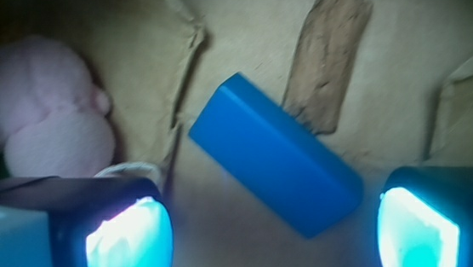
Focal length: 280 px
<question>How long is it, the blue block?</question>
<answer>About 2.3 in.</answer>
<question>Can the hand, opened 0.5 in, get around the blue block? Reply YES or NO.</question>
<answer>NO.</answer>
